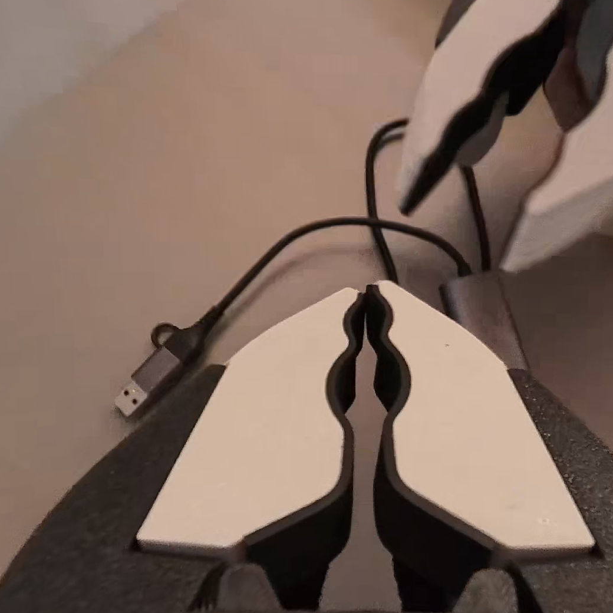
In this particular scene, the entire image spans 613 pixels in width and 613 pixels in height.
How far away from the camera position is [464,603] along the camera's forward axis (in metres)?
0.054

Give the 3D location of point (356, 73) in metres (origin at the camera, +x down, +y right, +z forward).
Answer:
(-0.136, 0.032, 0.280)

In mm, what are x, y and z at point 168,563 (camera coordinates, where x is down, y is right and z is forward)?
(33, -17, 63)

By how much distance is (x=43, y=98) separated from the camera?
0.905 feet

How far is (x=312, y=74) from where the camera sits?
281 mm

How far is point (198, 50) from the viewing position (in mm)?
286

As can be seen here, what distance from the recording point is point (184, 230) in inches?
9.80

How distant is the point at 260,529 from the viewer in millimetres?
66

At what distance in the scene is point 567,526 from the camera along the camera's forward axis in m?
0.061

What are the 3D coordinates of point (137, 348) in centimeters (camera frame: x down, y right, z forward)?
(1.9, -7.4, 23.0)

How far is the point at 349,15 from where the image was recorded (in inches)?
11.62

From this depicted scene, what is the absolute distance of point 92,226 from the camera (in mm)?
250
